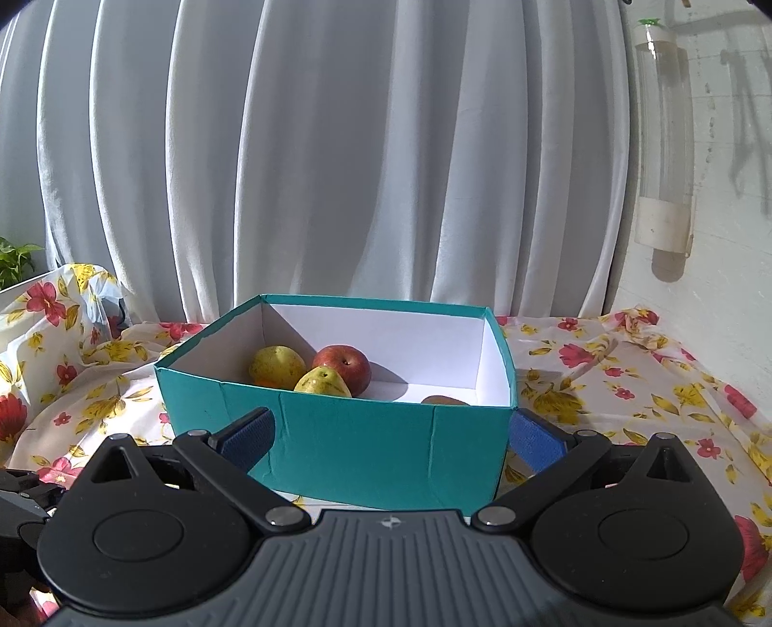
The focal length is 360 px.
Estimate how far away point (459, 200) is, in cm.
56.0
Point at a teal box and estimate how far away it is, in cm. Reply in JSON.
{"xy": [381, 449], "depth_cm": 23.7}
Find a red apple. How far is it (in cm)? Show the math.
Location: (350, 362)
Opposite edges: (321, 349), (369, 382)
Size in the image = sqrt((369 - 321)^2 + (382 - 349)^2) = 58 px
True size: about 6.6 cm
Distance = focal length * true size / size in the image = 360 * 6.6 / 58 = 41.0 cm
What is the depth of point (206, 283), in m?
0.548
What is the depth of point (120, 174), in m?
0.456
